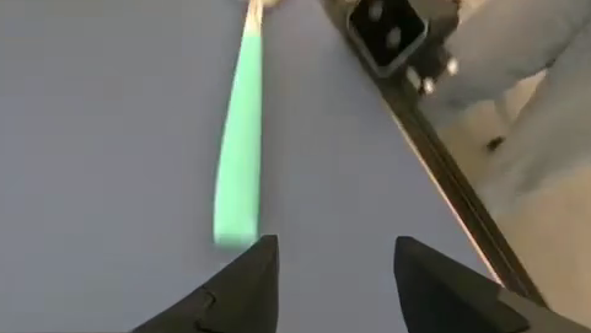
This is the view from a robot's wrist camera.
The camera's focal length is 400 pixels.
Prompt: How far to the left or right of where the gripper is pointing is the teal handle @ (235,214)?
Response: Left by 0.040 m.

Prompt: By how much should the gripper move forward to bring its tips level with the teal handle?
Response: 0.062 m.

